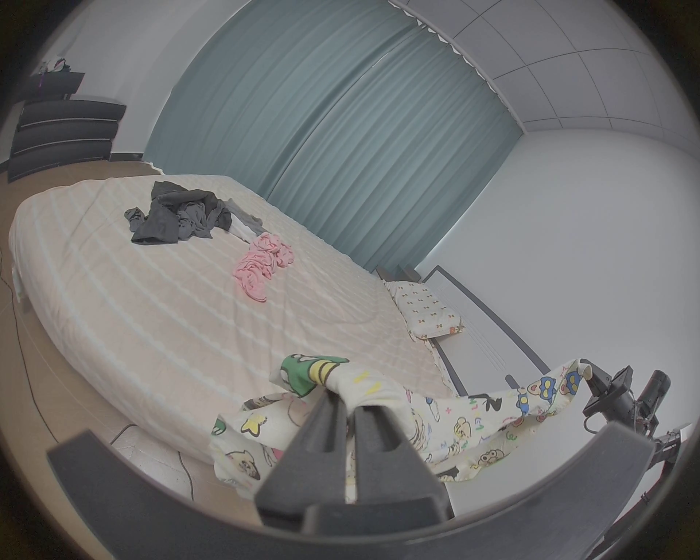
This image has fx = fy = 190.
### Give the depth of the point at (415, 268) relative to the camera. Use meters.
2.04

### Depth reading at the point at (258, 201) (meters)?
1.24

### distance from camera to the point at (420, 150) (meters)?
1.49

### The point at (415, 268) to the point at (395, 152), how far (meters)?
1.21

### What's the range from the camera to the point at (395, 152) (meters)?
1.49

